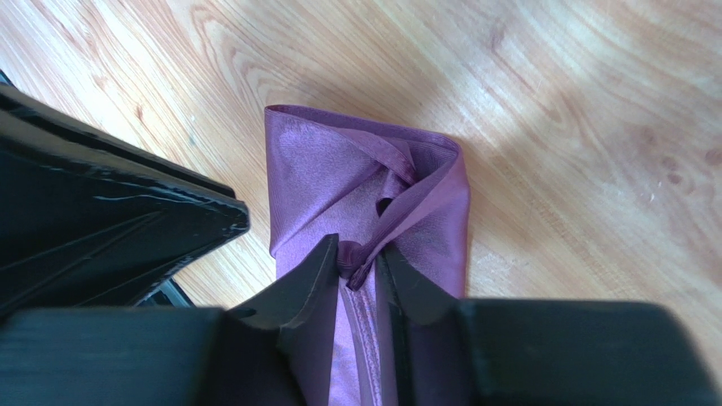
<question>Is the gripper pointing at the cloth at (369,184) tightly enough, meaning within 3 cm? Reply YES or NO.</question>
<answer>YES</answer>
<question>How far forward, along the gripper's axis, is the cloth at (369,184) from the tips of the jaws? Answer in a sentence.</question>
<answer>Along the tool axis, the cloth at (369,184) sits beyond the tool tip by 2.1 cm.</answer>
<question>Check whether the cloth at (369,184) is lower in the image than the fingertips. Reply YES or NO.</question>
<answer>NO.</answer>
